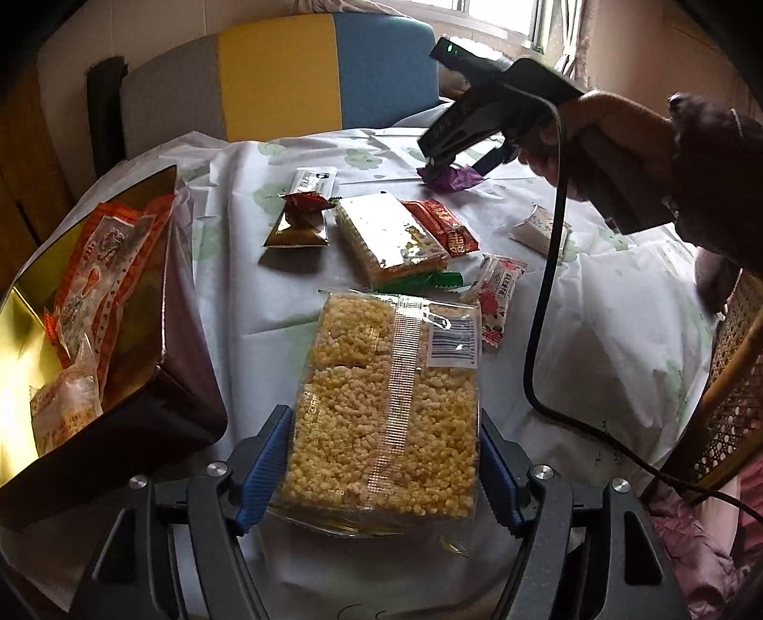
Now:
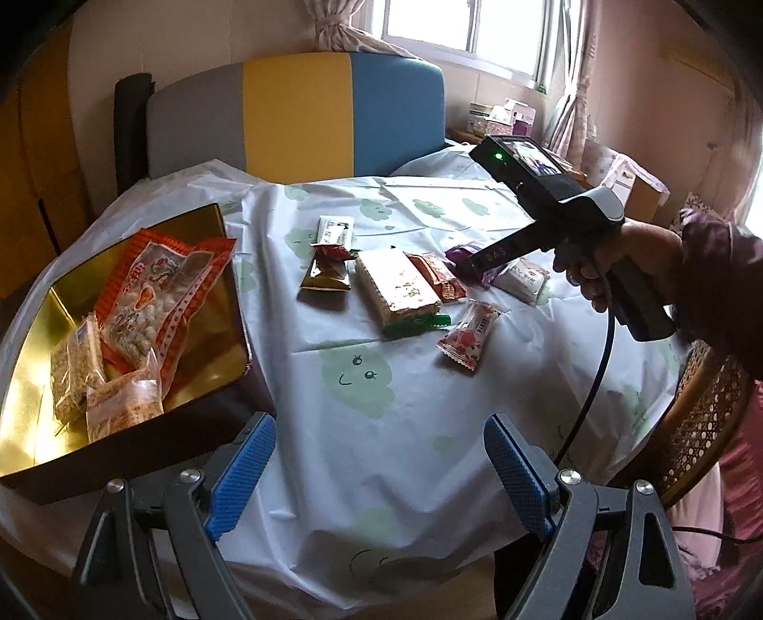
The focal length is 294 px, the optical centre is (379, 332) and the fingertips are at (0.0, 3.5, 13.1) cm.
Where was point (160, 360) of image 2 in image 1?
[96, 357]
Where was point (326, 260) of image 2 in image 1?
[298, 211]
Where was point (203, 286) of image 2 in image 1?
[138, 259]
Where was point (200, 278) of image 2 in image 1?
[136, 249]
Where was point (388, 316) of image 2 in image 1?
[377, 275]
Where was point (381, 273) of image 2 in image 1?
[367, 222]
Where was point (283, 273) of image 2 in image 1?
[245, 233]
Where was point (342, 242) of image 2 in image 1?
[319, 190]
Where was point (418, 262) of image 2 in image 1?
[416, 209]
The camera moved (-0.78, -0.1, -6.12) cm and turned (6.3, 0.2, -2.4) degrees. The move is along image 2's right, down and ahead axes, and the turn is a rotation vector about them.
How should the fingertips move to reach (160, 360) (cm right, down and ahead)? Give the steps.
In image 1: (96, 357)
Lens distortion: too large to triangulate
Depth by eye ≈ 16.3 cm
Right of the camera ≈ -15.3 cm
Down from the camera ≈ 1.9 cm
From the fingertips = (right, down, depth) - fingertips = (-15.3, 1.9, 16.3) - (0.0, 3.5, 13.1) = (-15.3, -1.6, 3.2) cm
Would the fingertips close on that exact spot? no
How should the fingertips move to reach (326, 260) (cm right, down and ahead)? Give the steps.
In image 1: (298, 211)
Lens distortion: too large to triangulate
Depth by eye ≈ 27.2 cm
Right of the camera ≈ -5.0 cm
Down from the camera ≈ -6.9 cm
From the fingertips = (right, down, depth) - fingertips = (-5.0, -6.9, 27.2) - (0.0, 3.5, 13.1) = (-5.0, -10.4, 14.1) cm
Would the fingertips close on that exact spot? no
